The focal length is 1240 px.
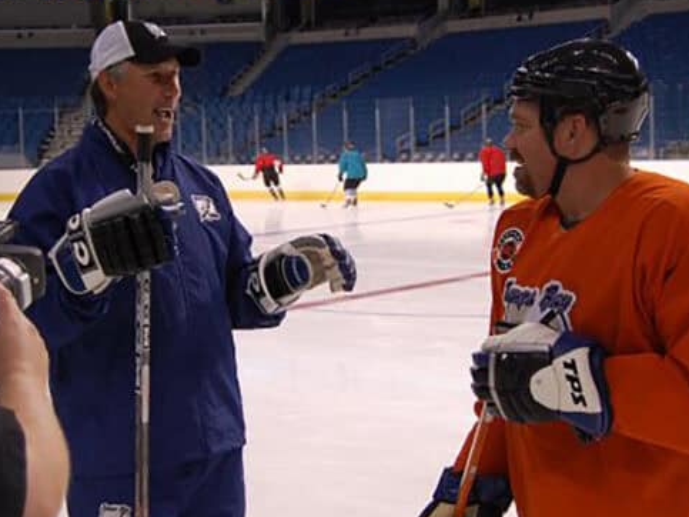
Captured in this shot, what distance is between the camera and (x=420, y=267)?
11876mm

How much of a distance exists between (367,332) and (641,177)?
6.37 m

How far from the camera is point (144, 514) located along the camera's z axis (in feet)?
7.72

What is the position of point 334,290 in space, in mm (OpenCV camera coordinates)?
(-23, 76, 2916)

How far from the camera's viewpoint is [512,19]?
30612mm

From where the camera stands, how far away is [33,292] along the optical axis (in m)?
1.46

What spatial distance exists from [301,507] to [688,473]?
2.74 m

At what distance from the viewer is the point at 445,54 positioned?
3048 cm

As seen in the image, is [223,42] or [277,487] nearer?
[277,487]

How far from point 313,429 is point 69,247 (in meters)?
3.43

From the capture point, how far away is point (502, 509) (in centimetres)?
217

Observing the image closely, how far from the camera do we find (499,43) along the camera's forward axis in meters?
29.9

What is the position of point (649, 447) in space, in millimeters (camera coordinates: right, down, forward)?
(469, 290, 1896)

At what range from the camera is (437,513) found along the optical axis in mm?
2148

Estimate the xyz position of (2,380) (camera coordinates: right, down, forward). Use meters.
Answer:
(-0.35, 0.12, 1.26)

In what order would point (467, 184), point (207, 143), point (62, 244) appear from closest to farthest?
1. point (62, 244)
2. point (467, 184)
3. point (207, 143)

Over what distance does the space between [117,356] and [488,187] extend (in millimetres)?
18137

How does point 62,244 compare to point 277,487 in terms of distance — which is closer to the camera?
point 62,244

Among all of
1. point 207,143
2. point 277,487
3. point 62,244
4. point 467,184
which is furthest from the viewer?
point 207,143

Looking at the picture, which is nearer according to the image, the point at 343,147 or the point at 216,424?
the point at 216,424

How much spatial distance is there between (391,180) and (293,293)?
20.8 metres

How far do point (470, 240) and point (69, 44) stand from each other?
22.3m

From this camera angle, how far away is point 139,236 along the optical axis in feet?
7.21
